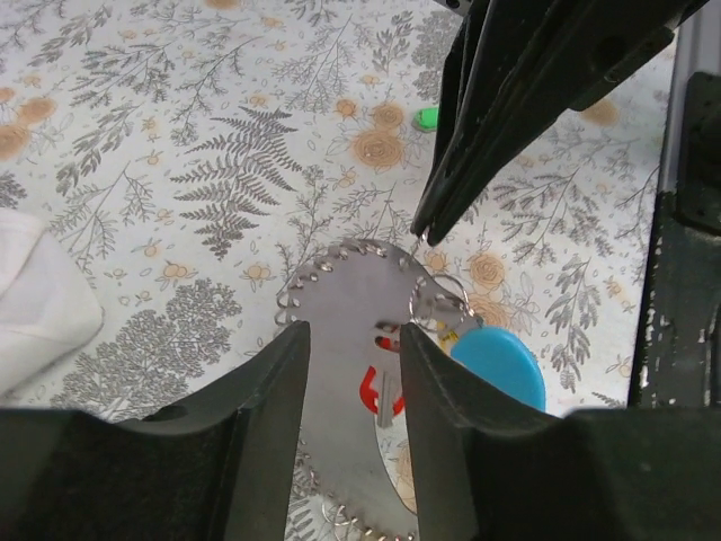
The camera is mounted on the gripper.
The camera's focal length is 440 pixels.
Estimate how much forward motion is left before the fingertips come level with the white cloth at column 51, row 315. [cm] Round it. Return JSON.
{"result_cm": 7}
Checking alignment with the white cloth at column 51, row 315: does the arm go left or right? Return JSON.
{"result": "left"}
